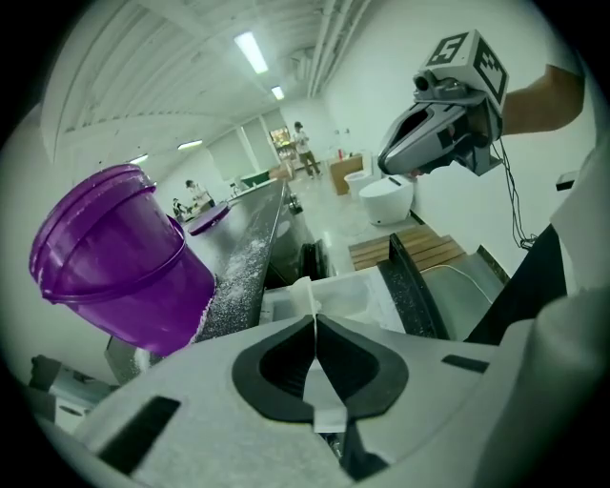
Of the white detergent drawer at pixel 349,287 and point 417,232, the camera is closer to the white detergent drawer at pixel 349,287.
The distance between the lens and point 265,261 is 163 mm.
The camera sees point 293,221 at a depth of 326 mm.
